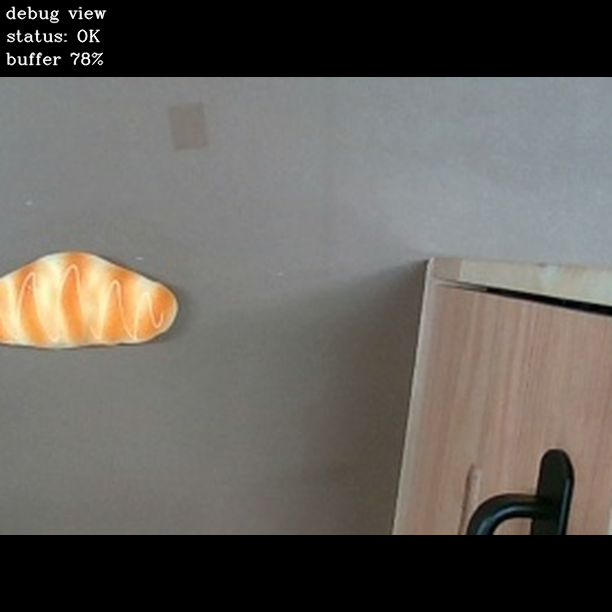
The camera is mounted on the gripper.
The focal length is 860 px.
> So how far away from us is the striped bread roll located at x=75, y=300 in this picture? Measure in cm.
54.8
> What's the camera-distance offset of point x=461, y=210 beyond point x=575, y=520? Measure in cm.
27.7
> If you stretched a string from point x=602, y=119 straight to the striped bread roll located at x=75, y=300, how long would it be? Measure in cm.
37.9
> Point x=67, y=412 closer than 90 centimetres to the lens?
yes
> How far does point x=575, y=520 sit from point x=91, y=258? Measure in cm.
35.3
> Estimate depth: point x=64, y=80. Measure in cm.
57.1
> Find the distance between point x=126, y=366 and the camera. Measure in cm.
59.1
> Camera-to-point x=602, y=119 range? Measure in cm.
61.1
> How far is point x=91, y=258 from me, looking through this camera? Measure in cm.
55.7
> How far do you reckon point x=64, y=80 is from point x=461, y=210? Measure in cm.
28.3
